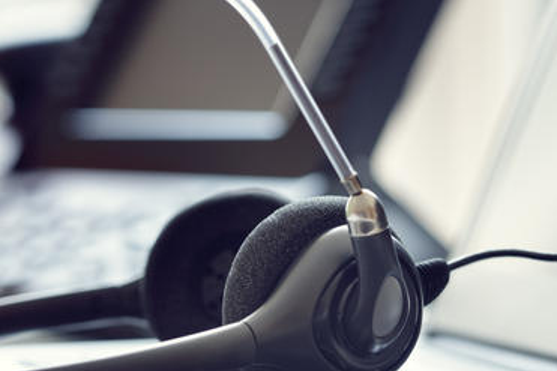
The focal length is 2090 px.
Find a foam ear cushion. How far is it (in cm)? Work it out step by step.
Location: (198, 260)
Endpoints: (153, 332), (245, 191)
Span in the image = √((245 - 153)² + (332 - 191)²) = 168 px
Physical span ≈ 4.9 cm
Distance = focal length × physical span / span in the image = 2090 × 4.9 / 168 = 61.0 cm
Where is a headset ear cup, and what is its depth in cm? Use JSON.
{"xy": [273, 266], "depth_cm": 53.5}
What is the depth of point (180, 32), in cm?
93.0
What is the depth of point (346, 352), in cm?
52.6
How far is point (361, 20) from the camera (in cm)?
84.3
